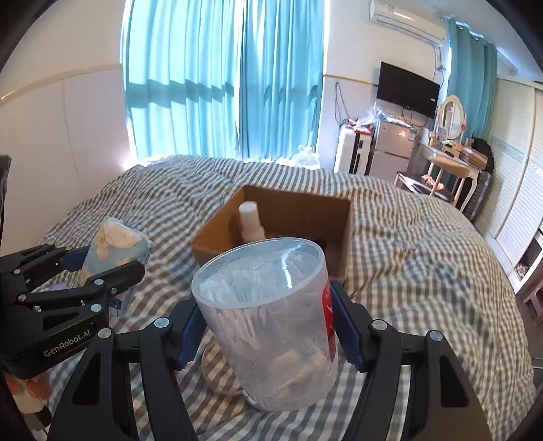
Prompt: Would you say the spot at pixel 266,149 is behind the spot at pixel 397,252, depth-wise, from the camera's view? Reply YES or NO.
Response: YES.

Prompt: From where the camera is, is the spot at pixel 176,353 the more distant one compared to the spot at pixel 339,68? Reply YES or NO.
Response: NO.

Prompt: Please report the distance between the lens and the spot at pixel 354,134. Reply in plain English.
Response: The spot at pixel 354,134 appears at a camera distance of 162 cm.

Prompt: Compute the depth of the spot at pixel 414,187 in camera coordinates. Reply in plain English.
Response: The camera's distance to the spot at pixel 414,187 comes out to 130 cm.

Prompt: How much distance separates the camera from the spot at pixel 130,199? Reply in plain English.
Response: In camera coordinates, the spot at pixel 130,199 has a depth of 49 cm.

